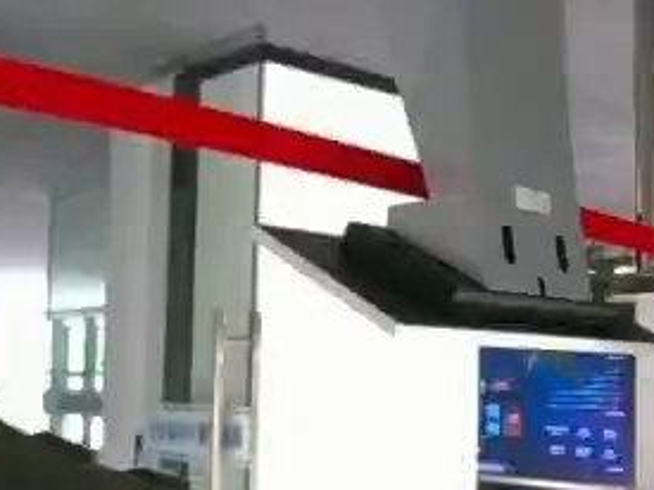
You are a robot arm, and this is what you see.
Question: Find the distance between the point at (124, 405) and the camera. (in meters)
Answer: 4.172 meters

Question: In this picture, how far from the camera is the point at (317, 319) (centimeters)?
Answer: 353.3 centimeters

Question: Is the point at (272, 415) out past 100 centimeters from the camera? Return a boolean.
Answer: true

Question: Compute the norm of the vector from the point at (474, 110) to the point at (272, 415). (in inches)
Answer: 89.3 inches

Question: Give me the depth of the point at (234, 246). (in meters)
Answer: 3.556 meters

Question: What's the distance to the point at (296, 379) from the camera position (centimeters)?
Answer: 345.4 centimeters

